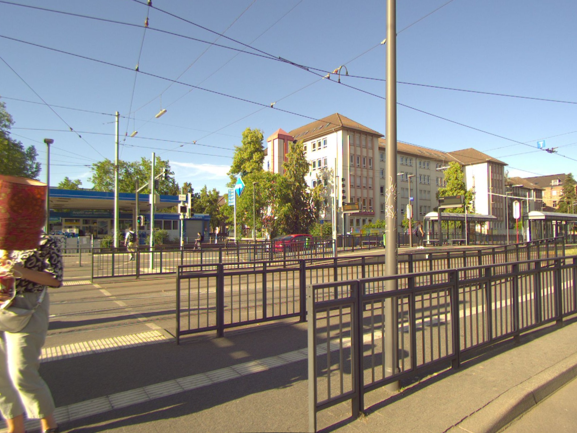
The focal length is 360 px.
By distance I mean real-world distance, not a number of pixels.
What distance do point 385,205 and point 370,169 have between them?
58490 millimetres

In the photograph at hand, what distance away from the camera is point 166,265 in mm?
14115

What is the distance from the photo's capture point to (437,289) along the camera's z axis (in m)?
8.43

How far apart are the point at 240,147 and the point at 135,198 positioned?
30.5 meters

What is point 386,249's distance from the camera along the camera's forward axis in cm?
323

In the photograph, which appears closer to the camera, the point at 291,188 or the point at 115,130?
the point at 115,130

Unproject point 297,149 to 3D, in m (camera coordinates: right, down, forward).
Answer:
(1.38, -9.68, 53.12)

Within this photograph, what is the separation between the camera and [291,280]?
33.6ft

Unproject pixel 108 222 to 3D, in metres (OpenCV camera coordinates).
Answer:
(-24.50, 0.81, 47.75)

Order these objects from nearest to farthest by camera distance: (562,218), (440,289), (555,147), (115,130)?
(440,289) → (555,147) → (115,130) → (562,218)

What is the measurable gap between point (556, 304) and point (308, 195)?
48.5m

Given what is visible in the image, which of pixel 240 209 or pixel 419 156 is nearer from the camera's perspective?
pixel 240 209

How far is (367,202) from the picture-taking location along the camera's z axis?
192 ft

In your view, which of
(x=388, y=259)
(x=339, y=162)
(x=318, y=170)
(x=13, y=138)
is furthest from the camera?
(x=318, y=170)

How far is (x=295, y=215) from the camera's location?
54.9 m

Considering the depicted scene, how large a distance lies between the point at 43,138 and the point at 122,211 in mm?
38941

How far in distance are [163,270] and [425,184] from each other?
249 ft

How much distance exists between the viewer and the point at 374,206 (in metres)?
60.0

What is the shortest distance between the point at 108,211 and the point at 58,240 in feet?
148

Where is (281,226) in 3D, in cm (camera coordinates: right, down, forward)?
(-105, 144, 5370)

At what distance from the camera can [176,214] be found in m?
53.3

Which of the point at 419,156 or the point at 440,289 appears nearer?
the point at 440,289

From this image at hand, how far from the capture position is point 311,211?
55.0 meters
